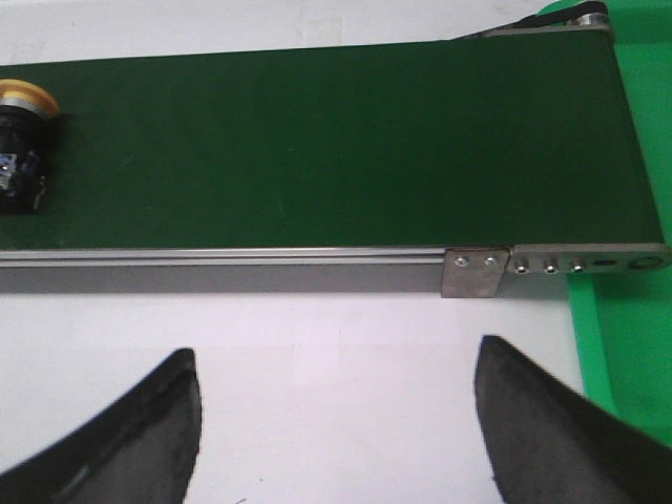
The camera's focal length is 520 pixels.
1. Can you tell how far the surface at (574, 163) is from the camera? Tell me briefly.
Estimated at 29.2 cm.
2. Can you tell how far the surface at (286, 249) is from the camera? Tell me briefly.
Estimated at 29.1 cm.
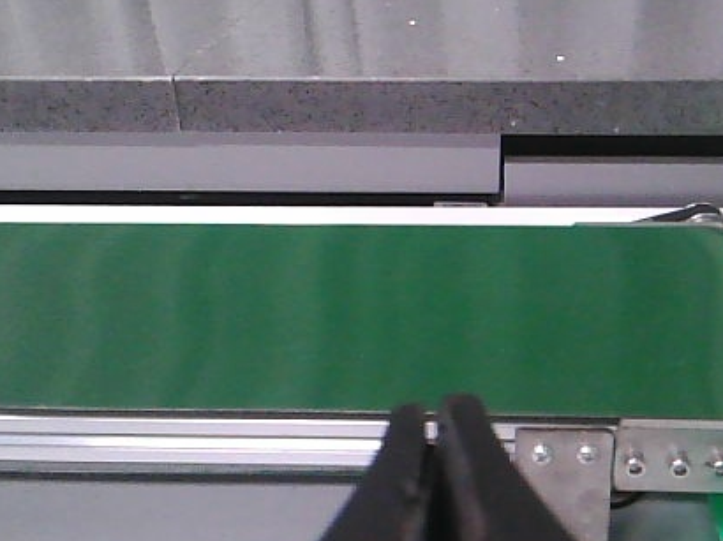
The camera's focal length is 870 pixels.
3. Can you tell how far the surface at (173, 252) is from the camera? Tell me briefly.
Estimated at 42.1 cm.
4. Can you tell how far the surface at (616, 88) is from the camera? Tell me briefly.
Estimated at 55.2 cm.
